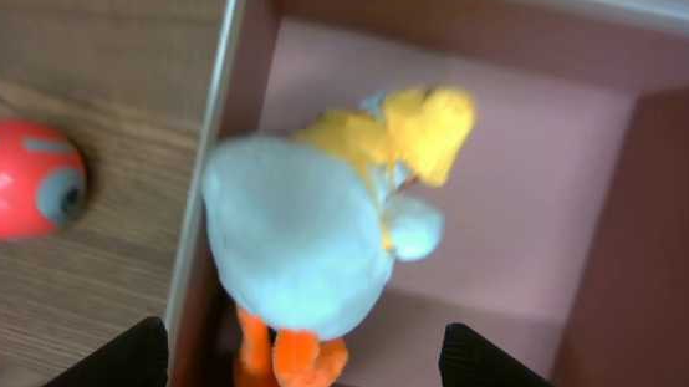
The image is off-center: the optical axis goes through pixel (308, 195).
> Estimate the plush duck's position minus the fingertip point, component-wise along the camera axes x right, y forward, z up, in cm.
[0.3, 3.7, 2.5]
> In the camera frame (x right, y forward, z up), what are the coordinates of the red ball if the origin is placed at the point where the gripper's fingertips meet? Use cm.
[-12.5, 7.4, 3.6]
